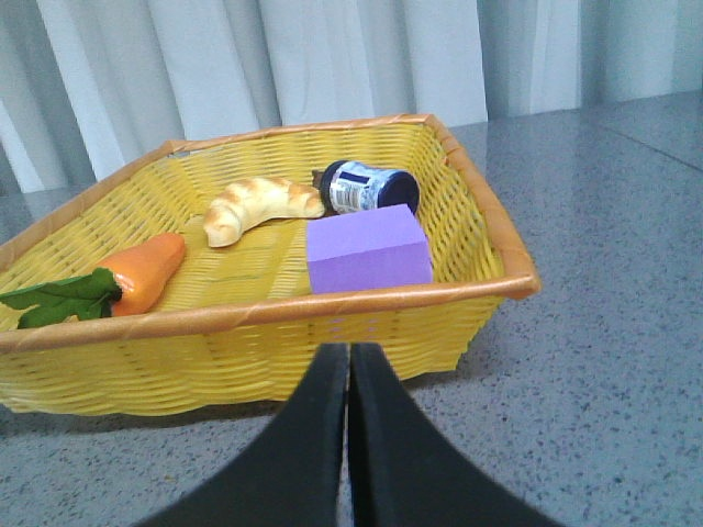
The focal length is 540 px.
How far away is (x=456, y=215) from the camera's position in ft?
1.115

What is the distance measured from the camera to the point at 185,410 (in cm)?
26.5

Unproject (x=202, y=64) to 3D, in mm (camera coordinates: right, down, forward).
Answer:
(-184, -236, 688)

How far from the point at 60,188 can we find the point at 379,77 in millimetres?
457

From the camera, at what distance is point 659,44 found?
708mm

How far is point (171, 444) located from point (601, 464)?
0.195m

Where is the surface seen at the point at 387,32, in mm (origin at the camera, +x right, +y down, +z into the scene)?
(51, -286, 712)

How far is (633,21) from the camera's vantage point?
70.5 cm

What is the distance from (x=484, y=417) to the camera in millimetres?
253

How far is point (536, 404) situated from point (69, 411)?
0.727 feet

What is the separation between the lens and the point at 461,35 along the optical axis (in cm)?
68.8

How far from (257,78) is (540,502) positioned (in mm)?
641

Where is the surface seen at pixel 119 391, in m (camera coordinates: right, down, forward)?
(-0.105, 0.065, 0.251)

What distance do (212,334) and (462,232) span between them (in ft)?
0.523

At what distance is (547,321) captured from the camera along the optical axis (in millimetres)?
314

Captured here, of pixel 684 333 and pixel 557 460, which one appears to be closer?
pixel 557 460

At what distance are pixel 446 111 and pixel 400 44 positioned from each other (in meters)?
0.107

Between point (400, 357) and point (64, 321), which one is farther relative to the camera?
point (64, 321)

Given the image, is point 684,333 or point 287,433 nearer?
point 287,433

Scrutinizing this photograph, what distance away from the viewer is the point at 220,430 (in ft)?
0.892

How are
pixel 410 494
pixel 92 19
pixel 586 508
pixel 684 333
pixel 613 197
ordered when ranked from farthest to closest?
pixel 92 19, pixel 613 197, pixel 684 333, pixel 586 508, pixel 410 494

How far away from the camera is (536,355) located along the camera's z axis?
0.288 meters

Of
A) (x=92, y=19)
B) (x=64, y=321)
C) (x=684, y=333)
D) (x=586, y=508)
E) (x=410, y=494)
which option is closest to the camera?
(x=410, y=494)
